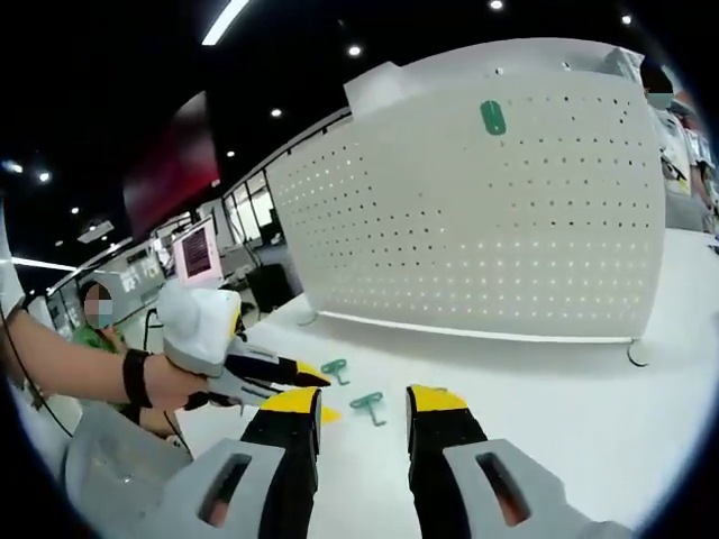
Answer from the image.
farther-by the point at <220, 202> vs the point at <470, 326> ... 488.2 cm.
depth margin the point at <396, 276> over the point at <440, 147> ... 13.6 cm.
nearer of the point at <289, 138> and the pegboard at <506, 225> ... The pegboard at <506, 225>.
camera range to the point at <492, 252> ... 28.3 cm.
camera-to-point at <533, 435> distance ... 16.1 cm.
